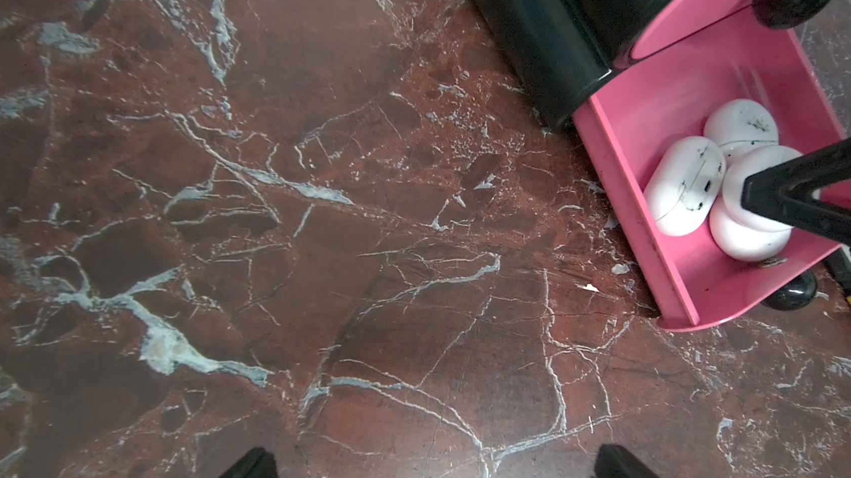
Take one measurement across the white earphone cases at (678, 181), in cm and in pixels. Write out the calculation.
True span ≈ 3.9 cm
Opposite edges: (656, 169), (714, 201)
Apparent span = √((714 - 656)² + (201 - 169)²) = 66 px
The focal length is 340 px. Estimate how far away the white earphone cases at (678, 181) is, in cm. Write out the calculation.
Distance = focal length × true span / apparent span = 340 × 3.9 / 66 = 20.1 cm
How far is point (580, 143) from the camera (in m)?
0.24
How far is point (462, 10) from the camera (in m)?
0.24
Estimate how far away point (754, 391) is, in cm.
23.0
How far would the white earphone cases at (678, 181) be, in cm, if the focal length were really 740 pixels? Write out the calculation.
Distance = focal length × true span / apparent span = 740 × 3.9 / 66 = 43.7 cm
